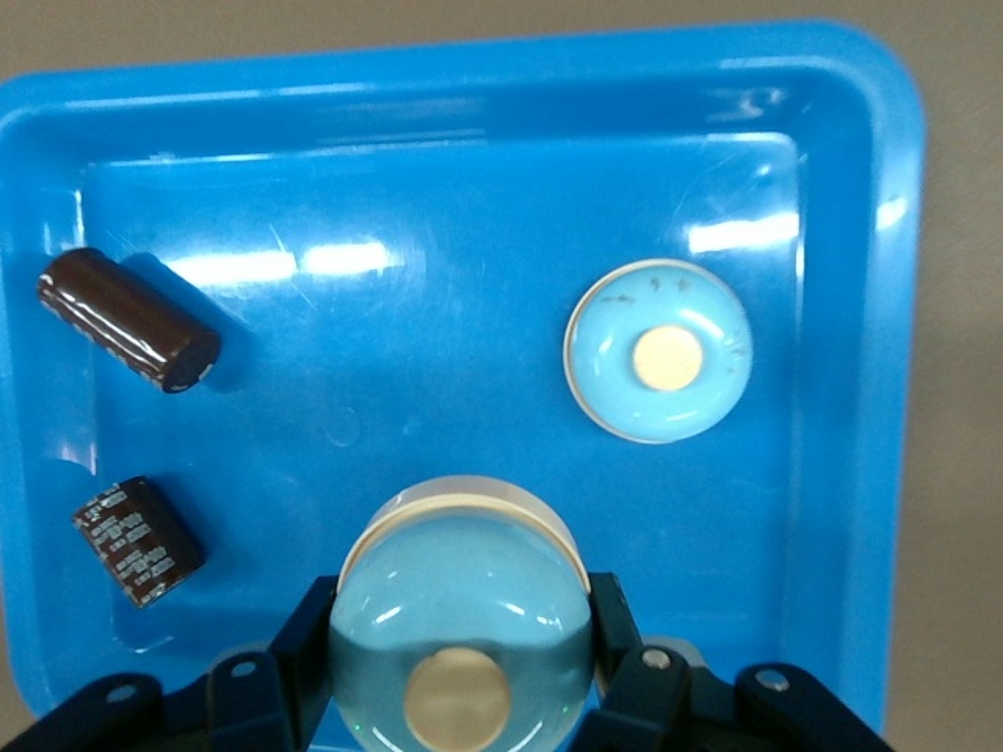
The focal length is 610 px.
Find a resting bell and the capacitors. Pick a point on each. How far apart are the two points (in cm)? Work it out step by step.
Resting bell: at (659, 351), depth ≈ 18.0 cm
Capacitors: at (129, 318), depth ≈ 22.3 cm
Difference in the image plane ≈ 18.6 cm
Depth difference = 22.3 - 18.0 = 4.3 cm
Total distance = √(difference in the image plane² + depth difference²) = √(18.6² + 4.3²) = 19.1 cm
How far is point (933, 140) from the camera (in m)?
0.204
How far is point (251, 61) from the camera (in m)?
0.203
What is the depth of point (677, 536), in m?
0.228
